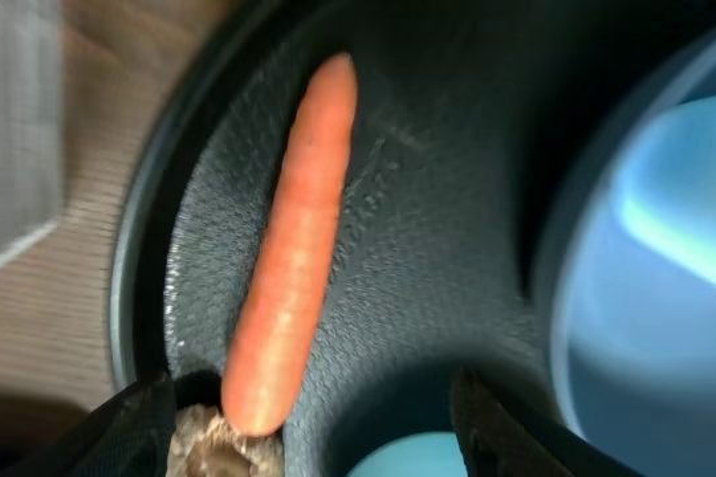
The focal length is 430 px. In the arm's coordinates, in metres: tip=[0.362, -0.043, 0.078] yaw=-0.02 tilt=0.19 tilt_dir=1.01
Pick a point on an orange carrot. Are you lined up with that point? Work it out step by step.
Orange carrot: pixel (280, 313)
Where the gripper would land: (295, 286)
Error right in the image ≈ -0.006 m
Error up in the image ≈ -0.010 m
Image right, in the arm's axes = (cos(yaw), sin(yaw)) = (cos(-0.02), sin(-0.02)) = (1.000, -0.020)
Image up, in the arm's axes = (-sin(yaw), cos(yaw)) = (0.020, 1.000)
Move = error right × image right + error up × image up = -0.006 × (1.000, -0.020) + (-0.010) × (0.020, 1.000) = (-0.006, -0.010) m
New position = tip + move = (0.362, -0.043) + (-0.006, -0.010) = (0.356, -0.053) m
Distance to move = √((-0.006)² + (-0.010)²) = 0.012 m
Lined up (within 0.02 m)? 0.012 < 0.02, so yes
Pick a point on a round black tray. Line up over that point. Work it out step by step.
Round black tray: pixel (495, 77)
Where the gripper would land: (295, 286)
Error right in the image ≈ 0.075 m
Error up in the image ≈ 0.073 m
Image right, in the arm's axes = (cos(yaw), sin(yaw)) = (cos(-0.02), sin(-0.02)) = (1.000, -0.020)
Image up, in the arm's axes = (-sin(yaw), cos(yaw)) = (0.020, 1.000)
Move = error right × image right + error up × image up = 0.075 × (1.000, -0.020) + 0.073 × (0.020, 1.000) = (0.076, 0.071) m
New position = tip + move = (0.362, -0.043) + (0.076, 0.071) = (0.438, 0.028) m
Distance to move = √(0.076² + 0.071²) = 0.104 m
Lined up before moving (within 0.02 m)? 0.104 ≥ 0.02, so no
